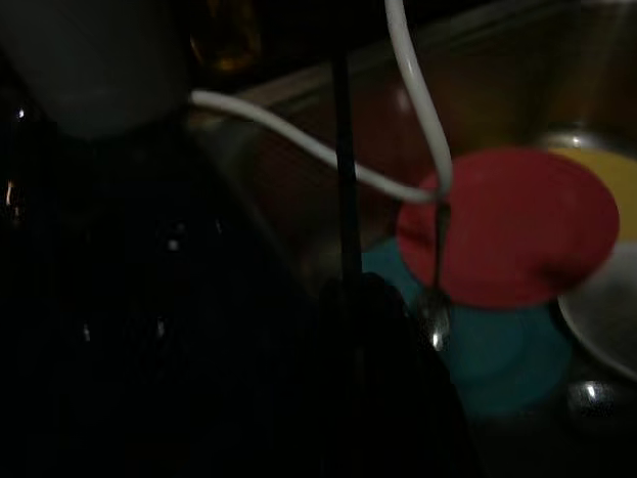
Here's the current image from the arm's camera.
I'd like to know how much farther pixel 462,262 is than pixel 595,405 from where the camera is. A rough figure will do. Spell it out.
Answer:
ninety-four millimetres
How far back from pixel 140,60 is pixel 218,106 along the optical axis? A rough figure will do. Spell it out.
Answer:
sixty-two millimetres
I want to know how far pixel 301,202 is from the camera. A rough figure will do. Spell it out.
Answer:
four hundred nineteen millimetres
What is the Euclidean distance between pixel 218,106 and pixel 301,202? A rough figure will do. Spell it out.
Answer:
one hundred twenty-one millimetres
Determine whether pixel 486,24 or pixel 539,100 is closer to the camera.
Answer:
pixel 486,24
Distance, pixel 539,100 to pixel 486,24? A rough figure will do. Spell it out.
Answer:
one hundred forty-eight millimetres
